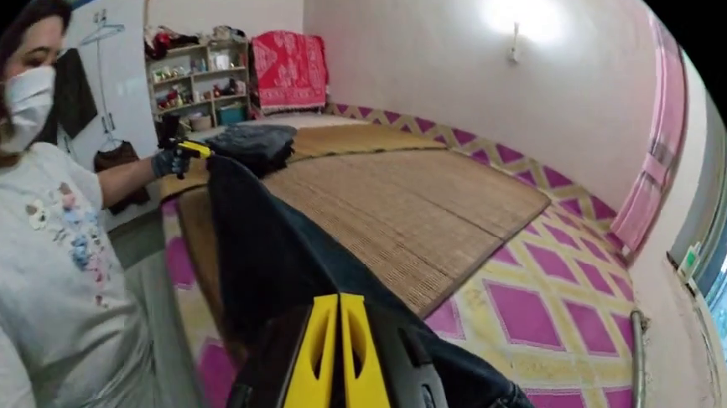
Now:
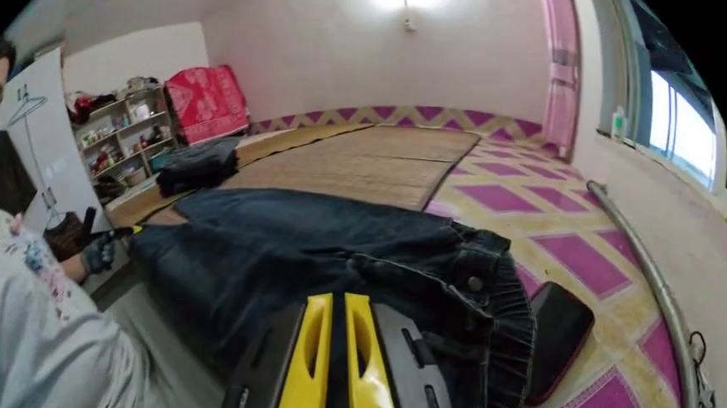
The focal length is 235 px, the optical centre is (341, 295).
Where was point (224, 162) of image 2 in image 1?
[271, 157]
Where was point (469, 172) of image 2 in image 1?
[514, 259]
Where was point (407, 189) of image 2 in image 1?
[432, 275]
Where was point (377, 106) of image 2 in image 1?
[457, 129]
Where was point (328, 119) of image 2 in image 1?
[404, 124]
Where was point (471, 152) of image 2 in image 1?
[531, 224]
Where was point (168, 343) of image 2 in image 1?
[169, 341]
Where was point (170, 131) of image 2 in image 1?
[245, 88]
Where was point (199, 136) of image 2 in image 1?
[273, 101]
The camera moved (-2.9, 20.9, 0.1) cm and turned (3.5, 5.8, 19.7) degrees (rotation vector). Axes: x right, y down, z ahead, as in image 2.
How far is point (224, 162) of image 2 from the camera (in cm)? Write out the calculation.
Same point in image 1: (271, 157)
Lens distortion: too large to triangulate
Depth: about 91.2 cm
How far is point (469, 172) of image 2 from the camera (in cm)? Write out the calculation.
Same point in image 1: (514, 259)
Lens distortion: too large to triangulate
Depth: about 75.4 cm
